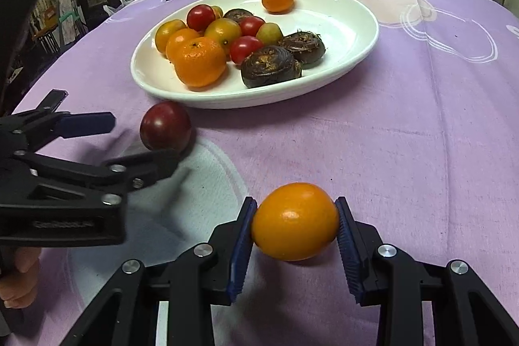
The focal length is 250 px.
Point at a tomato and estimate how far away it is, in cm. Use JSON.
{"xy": [244, 45], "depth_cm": 20.0}
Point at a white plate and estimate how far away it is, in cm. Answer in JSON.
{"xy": [347, 27], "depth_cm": 25.3}
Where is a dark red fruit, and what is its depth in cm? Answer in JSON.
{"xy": [166, 125], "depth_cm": 14.6}
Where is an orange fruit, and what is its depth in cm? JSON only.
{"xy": [295, 222], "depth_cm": 9.2}
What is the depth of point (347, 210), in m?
0.10
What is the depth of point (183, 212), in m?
0.14
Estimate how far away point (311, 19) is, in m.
0.28
